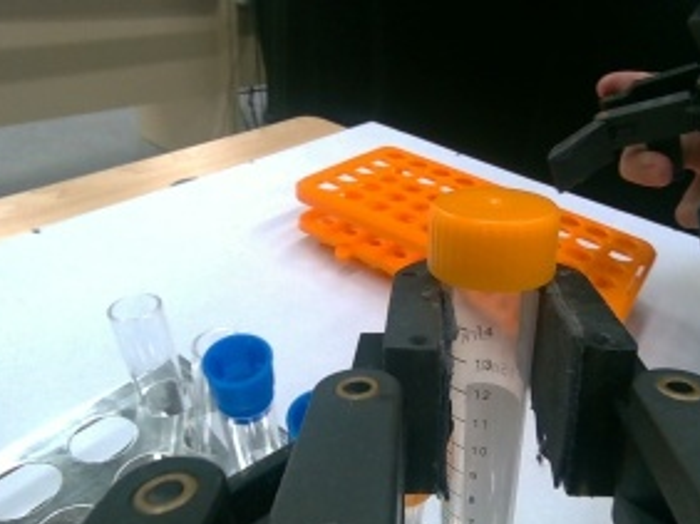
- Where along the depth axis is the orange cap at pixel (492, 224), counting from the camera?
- 8.3 cm
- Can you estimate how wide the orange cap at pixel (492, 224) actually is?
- 2.1 cm
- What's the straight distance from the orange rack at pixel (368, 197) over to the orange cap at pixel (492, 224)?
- 31.7 cm
